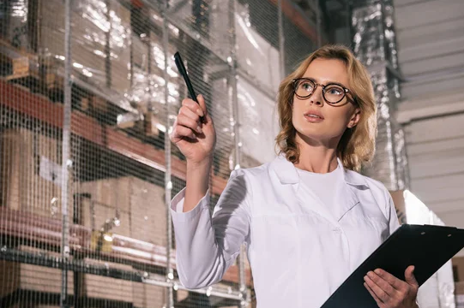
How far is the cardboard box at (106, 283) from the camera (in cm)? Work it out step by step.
Edges: (85, 282), (132, 282)
Actual size ≈ 28.5 cm
Size in the image = 132 − 85 = 47 px
Focal length ≈ 650 px
Distance from the camera = focal length × actual size ÷ size in the image = 650 × 28.5 ÷ 47 = 394.1 cm
